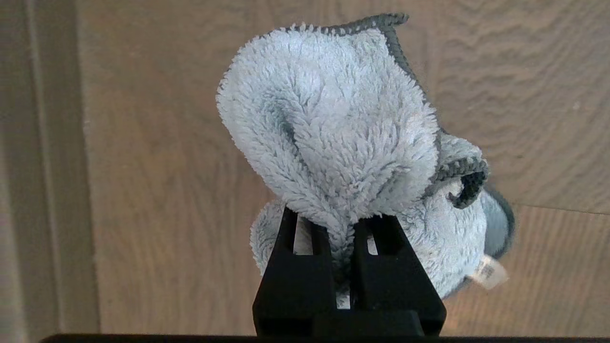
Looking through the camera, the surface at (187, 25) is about nineteen centimetres away.
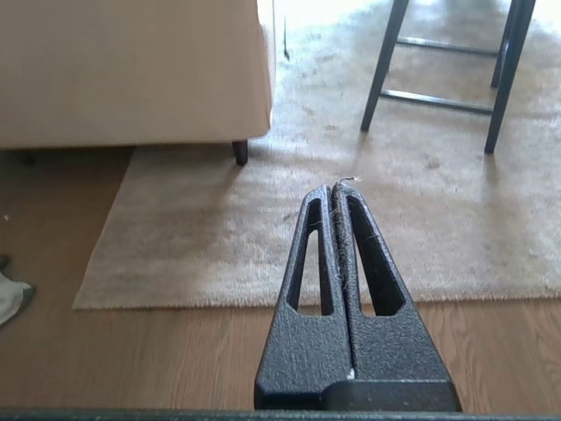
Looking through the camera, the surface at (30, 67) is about eighty-two centimetres away.
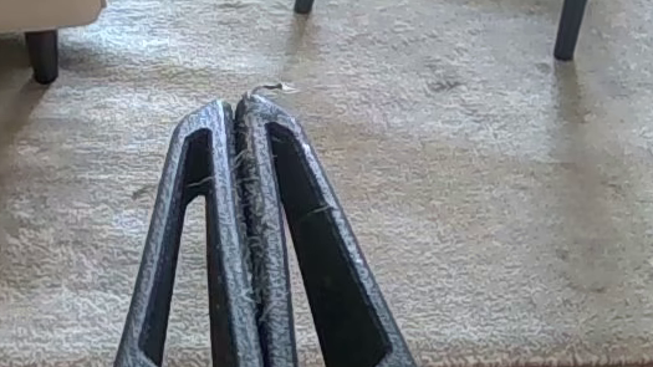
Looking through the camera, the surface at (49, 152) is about ninety-eight centimetres away.
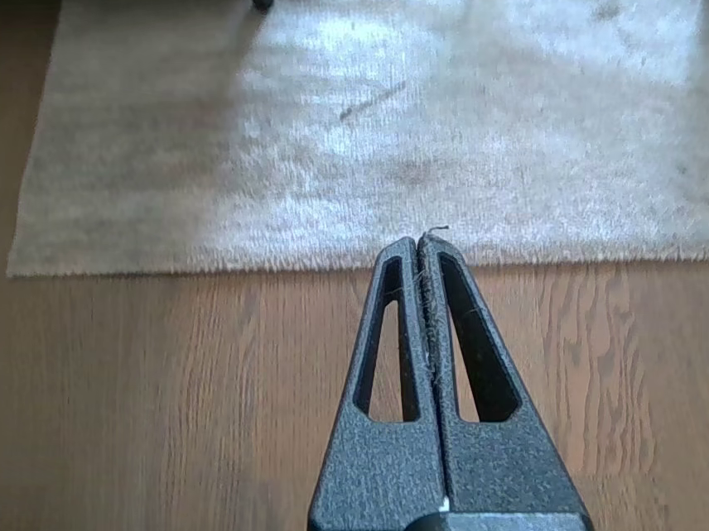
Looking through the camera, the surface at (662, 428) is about sixty-three centimetres away.
